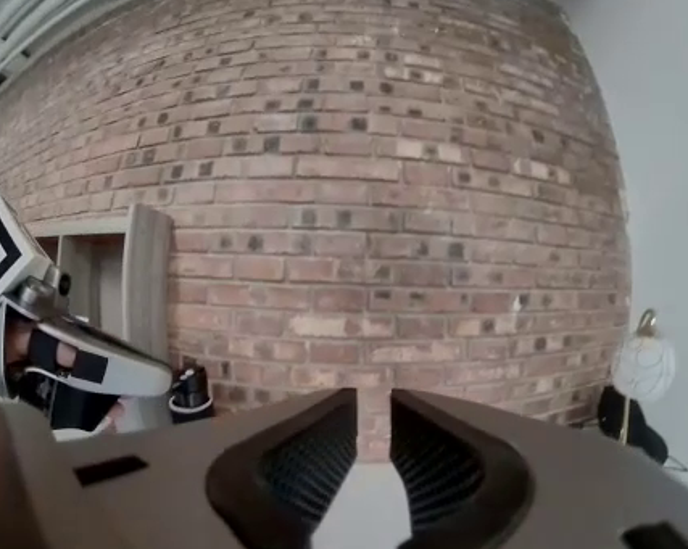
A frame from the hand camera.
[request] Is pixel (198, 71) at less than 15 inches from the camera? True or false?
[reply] false
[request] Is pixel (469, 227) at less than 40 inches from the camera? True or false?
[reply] true
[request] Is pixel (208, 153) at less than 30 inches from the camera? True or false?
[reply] true
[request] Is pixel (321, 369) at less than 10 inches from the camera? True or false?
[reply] false
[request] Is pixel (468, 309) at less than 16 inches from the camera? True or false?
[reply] false
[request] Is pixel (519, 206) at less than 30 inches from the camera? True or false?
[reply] true
